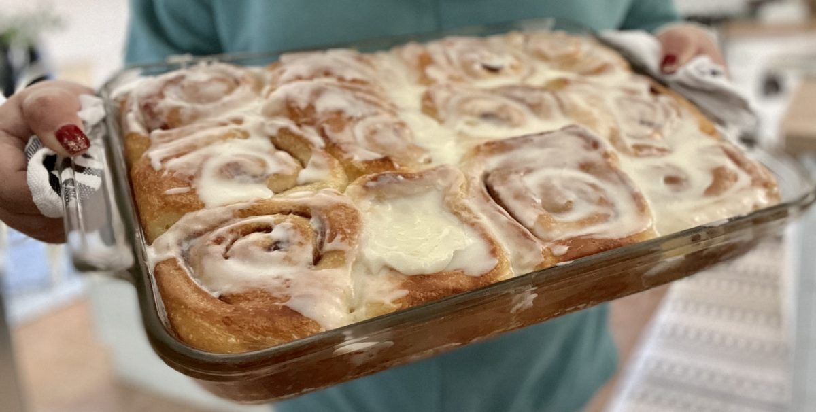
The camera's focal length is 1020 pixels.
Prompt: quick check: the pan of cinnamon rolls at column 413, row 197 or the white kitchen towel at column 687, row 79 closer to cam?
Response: Looks like the pan of cinnamon rolls.

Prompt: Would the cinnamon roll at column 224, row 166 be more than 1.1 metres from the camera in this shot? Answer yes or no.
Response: No

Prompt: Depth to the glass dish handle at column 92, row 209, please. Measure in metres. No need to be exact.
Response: That's 0.44 metres.

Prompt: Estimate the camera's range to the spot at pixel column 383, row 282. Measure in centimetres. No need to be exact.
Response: I'd estimate 45 centimetres.

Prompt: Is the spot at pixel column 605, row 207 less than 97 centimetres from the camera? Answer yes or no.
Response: Yes

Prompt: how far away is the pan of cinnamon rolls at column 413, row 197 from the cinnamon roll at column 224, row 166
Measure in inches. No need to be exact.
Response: roughly 4 inches

